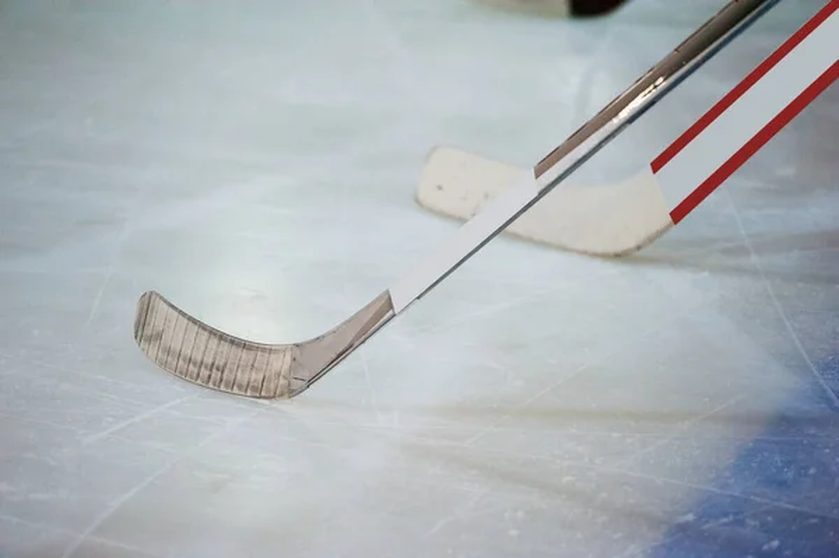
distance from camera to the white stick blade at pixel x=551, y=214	1.88 m
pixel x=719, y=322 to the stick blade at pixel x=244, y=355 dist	0.62 m
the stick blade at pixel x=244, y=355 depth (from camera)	1.63 m
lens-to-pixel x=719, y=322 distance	1.68 m
